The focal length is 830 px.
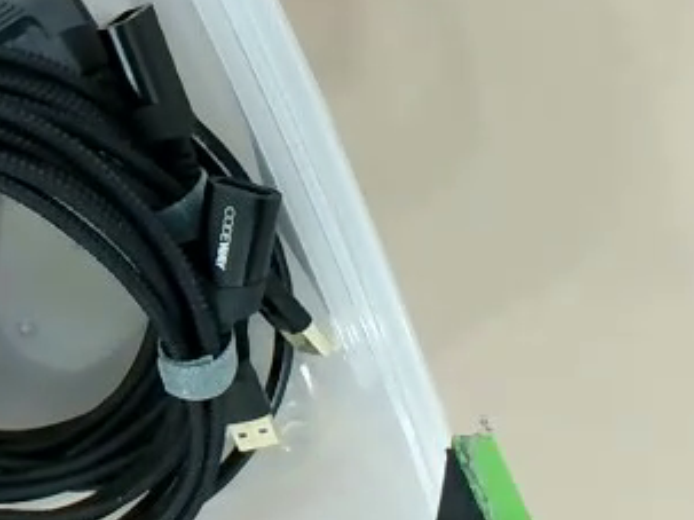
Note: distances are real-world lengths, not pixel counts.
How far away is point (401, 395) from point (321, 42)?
0.134 m

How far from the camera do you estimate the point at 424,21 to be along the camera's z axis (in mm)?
270

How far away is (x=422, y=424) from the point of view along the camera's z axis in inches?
7.11

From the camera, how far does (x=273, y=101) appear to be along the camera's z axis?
15.9 centimetres

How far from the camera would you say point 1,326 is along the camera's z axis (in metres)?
0.263

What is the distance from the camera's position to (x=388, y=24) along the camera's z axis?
26.8 cm

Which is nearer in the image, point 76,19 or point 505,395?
point 76,19

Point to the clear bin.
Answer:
[271, 129]

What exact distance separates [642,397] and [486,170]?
113mm

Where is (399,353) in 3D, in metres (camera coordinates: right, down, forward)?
(0.011, 0.020, 0.177)

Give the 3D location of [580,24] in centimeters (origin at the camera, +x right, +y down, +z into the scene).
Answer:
(8.4, -8.1, 27.8)

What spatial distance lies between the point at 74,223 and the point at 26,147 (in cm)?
2.0

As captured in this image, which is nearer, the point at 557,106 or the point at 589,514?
the point at 557,106

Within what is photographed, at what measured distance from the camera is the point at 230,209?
175mm

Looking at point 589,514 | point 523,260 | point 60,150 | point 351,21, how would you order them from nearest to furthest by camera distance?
point 60,150, point 351,21, point 523,260, point 589,514

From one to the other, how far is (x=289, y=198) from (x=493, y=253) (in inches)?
5.45

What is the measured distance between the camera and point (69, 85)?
0.582 ft

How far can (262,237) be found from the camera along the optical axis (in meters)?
0.177
